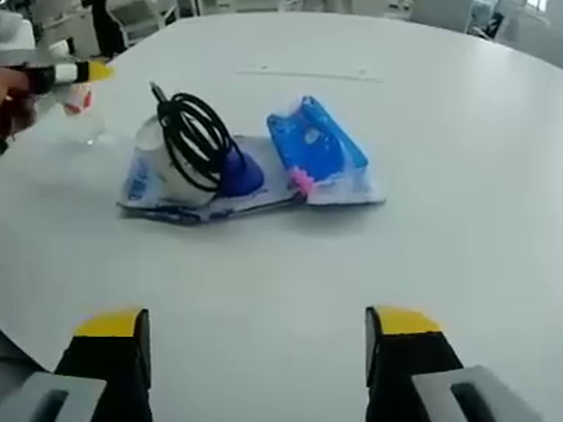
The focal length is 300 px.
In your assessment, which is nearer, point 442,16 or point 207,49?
point 207,49

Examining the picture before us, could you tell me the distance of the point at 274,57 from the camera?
57.4 cm

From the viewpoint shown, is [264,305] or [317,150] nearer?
[264,305]

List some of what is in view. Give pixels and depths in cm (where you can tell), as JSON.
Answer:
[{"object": "blue-and-white packet", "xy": [137, 192], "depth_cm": 30.4}, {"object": "blue plastic packet", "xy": [319, 153], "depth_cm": 29.1}, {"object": "coiled black cable", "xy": [196, 136]}]

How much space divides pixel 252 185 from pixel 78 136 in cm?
34.4

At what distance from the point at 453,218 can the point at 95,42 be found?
459.5 cm

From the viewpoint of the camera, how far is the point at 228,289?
243 mm

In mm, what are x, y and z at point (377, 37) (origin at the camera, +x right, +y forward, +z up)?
(280, 688, 474)

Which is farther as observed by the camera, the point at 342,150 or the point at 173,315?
the point at 342,150

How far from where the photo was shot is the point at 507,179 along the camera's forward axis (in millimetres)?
313

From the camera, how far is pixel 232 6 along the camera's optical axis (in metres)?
1.959

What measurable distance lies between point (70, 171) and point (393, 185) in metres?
0.443

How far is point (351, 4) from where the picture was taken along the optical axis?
2312 mm

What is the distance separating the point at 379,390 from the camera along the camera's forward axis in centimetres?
7.3

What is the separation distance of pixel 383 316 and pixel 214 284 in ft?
0.584

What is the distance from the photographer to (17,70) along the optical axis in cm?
20.6

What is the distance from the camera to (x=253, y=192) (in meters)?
0.308

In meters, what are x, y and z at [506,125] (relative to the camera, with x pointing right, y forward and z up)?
(0.408, 0.400, 0.140)
